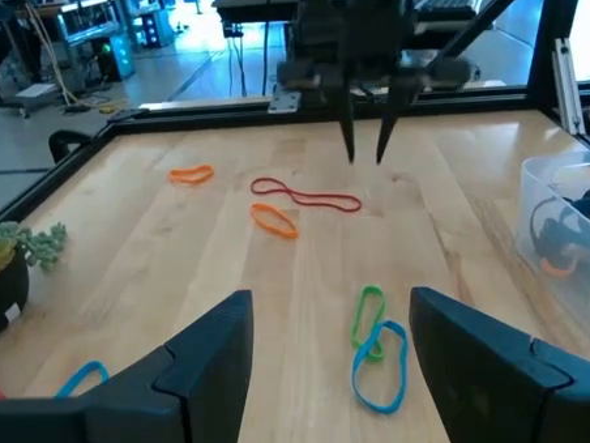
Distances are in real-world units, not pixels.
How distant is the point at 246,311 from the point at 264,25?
128.0 centimetres

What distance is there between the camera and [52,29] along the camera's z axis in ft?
12.414

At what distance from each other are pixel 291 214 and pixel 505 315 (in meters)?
0.235

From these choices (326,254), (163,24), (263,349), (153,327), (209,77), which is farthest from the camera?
(163,24)

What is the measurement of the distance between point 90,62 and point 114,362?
185.05 inches

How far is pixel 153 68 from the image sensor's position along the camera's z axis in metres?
4.563

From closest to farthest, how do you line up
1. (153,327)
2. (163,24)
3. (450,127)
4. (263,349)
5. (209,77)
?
(263,349) → (153,327) → (450,127) → (209,77) → (163,24)

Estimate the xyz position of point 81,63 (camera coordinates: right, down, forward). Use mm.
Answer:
(-2113, -1562, 4155)

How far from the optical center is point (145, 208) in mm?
507

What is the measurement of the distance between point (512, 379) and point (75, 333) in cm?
35.3

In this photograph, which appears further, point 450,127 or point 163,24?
point 163,24

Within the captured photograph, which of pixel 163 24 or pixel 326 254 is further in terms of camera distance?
pixel 163 24

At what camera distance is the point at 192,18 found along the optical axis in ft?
17.950

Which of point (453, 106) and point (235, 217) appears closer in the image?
point (235, 217)

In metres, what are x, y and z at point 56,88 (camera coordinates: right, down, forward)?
(-2.218, -1.239, 3.901)

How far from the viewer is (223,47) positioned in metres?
4.639

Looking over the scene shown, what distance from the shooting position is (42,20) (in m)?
3.675

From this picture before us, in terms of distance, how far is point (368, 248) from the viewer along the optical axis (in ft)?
1.334

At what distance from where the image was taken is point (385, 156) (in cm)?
57.9

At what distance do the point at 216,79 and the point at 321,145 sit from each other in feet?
11.469

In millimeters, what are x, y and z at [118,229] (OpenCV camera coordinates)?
(-199, 9, 471)

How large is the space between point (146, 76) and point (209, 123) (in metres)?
4.045

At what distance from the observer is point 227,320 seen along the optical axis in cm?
8.5
